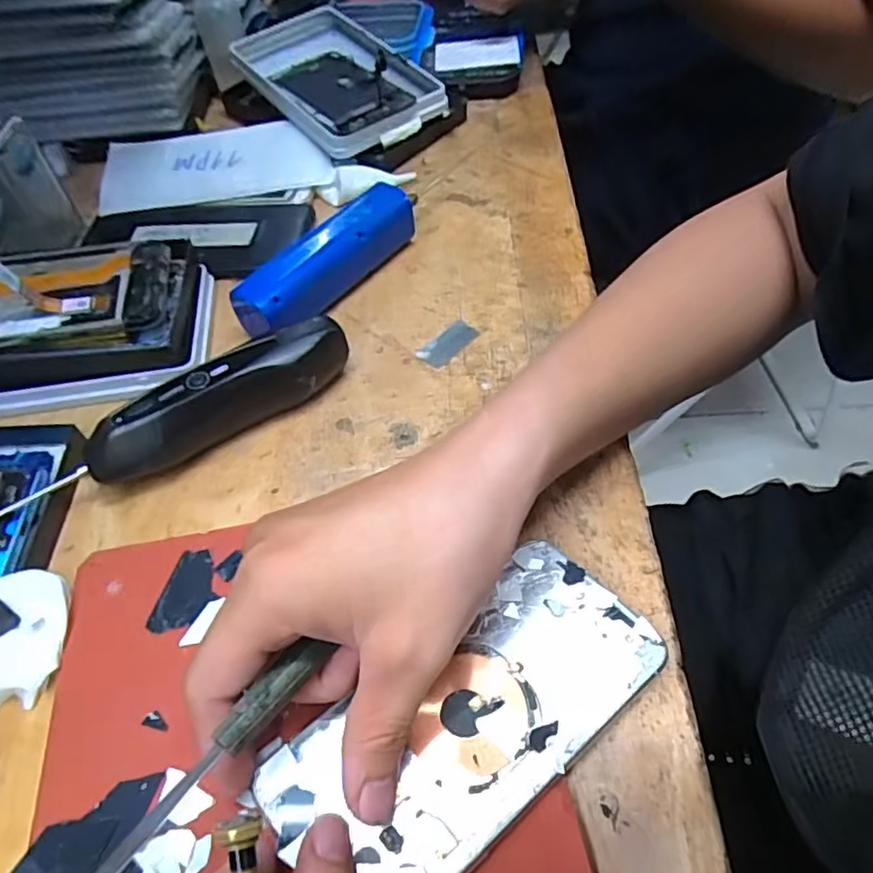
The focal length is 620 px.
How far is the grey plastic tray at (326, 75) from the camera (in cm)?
49.0
